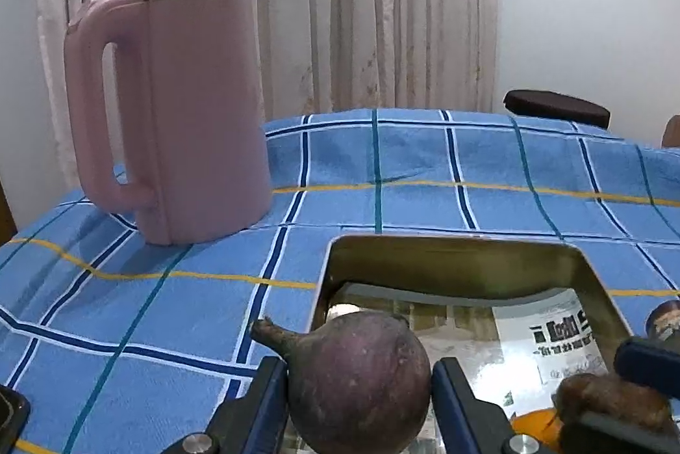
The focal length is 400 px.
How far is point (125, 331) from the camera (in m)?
0.22
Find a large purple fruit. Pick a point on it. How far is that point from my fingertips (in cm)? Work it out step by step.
Where the fingertips would meet: pixel (355, 368), depth ≈ 13.1 cm
Large purple fruit: pixel (360, 372), depth ≈ 10.4 cm
Forward = object depth - fingertip depth = 10.4 - 13.1 = -2.7 cm
Right of the fingertips ≈ 0.1 cm
Down from the fingertips ≈ -0.6 cm
Distance = √(forward² + right² + down²) = √((-2.7)² + 0.1² + (-0.6)²) = 2.8 cm
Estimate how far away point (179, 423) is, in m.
0.17
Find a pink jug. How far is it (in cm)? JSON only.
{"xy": [184, 37], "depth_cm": 23.9}
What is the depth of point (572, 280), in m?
0.22
